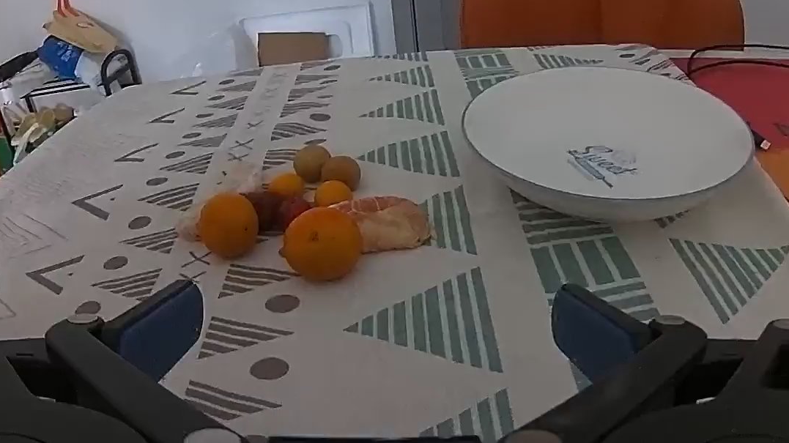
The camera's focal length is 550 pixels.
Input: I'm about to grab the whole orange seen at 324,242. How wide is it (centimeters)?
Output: 4.1 cm.
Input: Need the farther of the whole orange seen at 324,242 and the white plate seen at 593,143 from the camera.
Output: The white plate.
